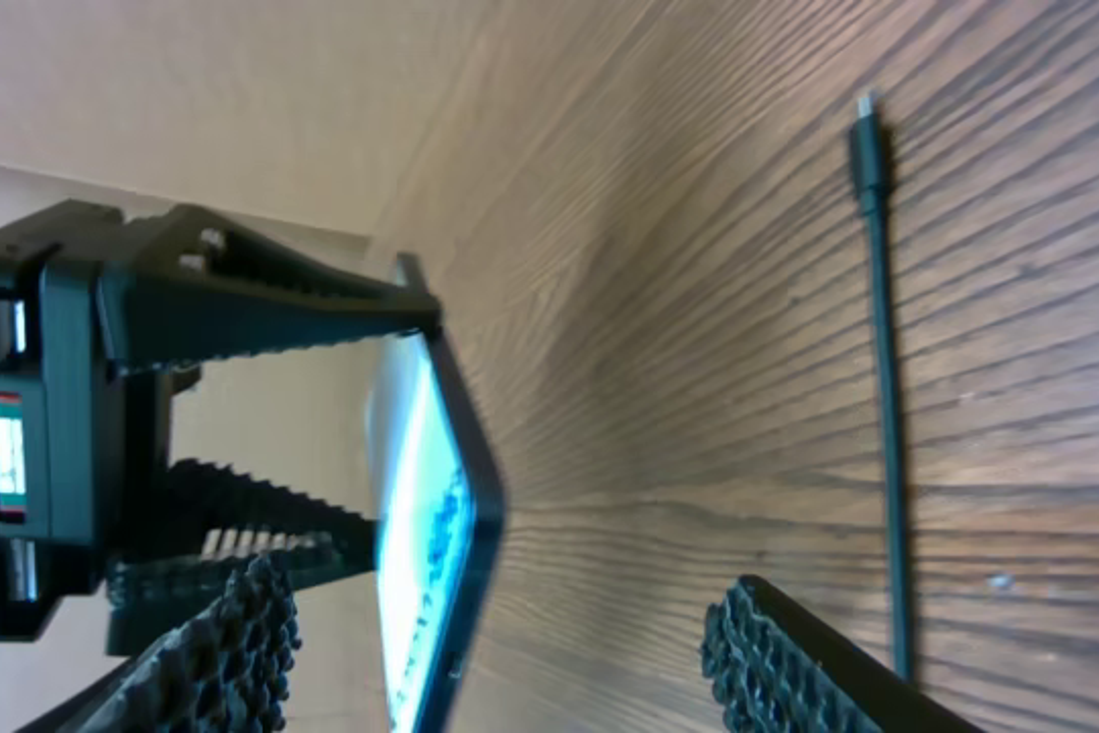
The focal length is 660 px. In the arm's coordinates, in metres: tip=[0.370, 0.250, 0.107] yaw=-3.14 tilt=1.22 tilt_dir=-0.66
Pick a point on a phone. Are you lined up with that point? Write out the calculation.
Phone: at (438, 489)
Spot straight below the gripper: (1012, 567)
Error right in the picture ≈ -0.040 m
Error up in the picture ≈ 0.016 m
Picture right, in the arm's axes = (cos(yaw), sin(yaw)) = (cos(-3.14), sin(-3.14)) = (-1.000, -0.002)
Picture up, in the arm's axes = (-sin(yaw), cos(yaw)) = (0.002, -1.000)
Move = error right · picture right + error up · picture up = -0.040 · (-1.000, -0.002) + 0.016 · (0.002, -1.000) = (0.040, -0.016) m
Target = tip + move = (0.370, 0.250) + (0.040, -0.016) = (0.410, 0.234) m
Distance to move = √(0.040² + (-0.016)²) = 0.043 m
Lined up (within 0.02 m)? 0.043 ≥ 0.02, so no
